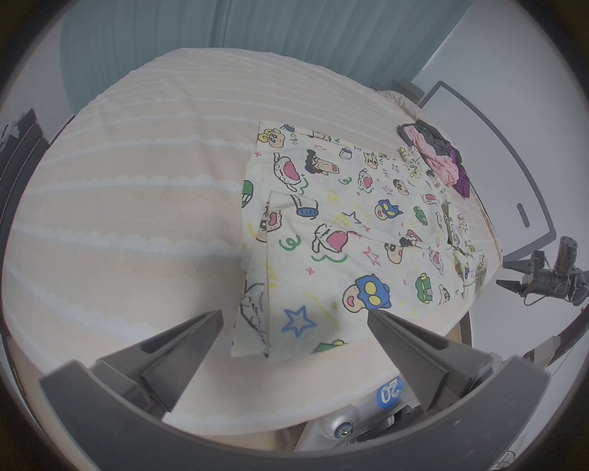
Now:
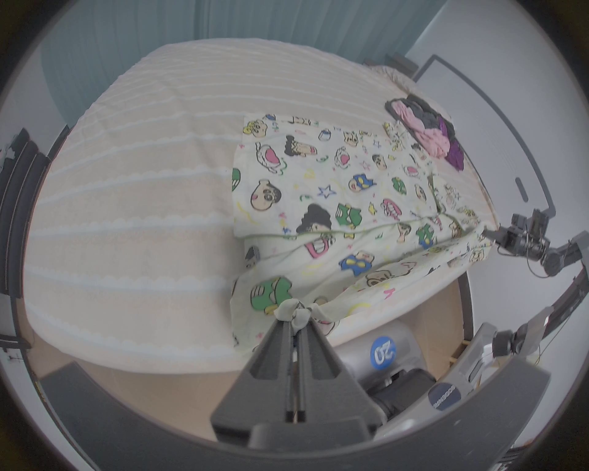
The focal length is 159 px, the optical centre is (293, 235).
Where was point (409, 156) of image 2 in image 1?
[425, 183]
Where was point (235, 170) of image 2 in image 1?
[247, 183]
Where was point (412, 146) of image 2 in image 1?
[427, 173]
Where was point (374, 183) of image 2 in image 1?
[399, 211]
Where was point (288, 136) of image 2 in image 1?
[309, 150]
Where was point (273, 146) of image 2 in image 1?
[292, 159]
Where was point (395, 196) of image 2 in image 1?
[418, 226]
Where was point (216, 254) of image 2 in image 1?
[215, 295]
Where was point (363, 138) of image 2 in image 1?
[383, 161]
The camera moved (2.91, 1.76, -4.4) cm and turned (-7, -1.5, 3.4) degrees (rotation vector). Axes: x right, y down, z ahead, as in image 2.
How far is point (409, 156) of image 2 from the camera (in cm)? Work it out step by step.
Match in image 1: (425, 183)
Lens distortion: too large to triangulate
Depth ≈ 34.0 cm
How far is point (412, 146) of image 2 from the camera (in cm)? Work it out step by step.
Match in image 1: (427, 173)
Lens distortion: too large to triangulate
Depth ≈ 37.1 cm
